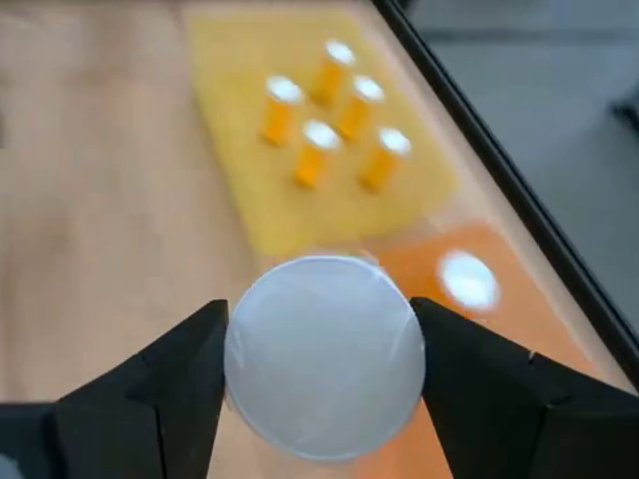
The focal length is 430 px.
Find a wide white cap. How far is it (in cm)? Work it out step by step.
Position in the image: (322, 351)
Edges: (224, 358), (425, 358)
Size in pixels = 425 - 224 = 201 px
True size: about 4.3 cm
Depth = focal length * true size / size in pixels = 430 * 4.3 / 201 = 9.2 cm
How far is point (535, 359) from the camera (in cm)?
7.1
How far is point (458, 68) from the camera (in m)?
2.123
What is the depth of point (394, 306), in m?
0.093
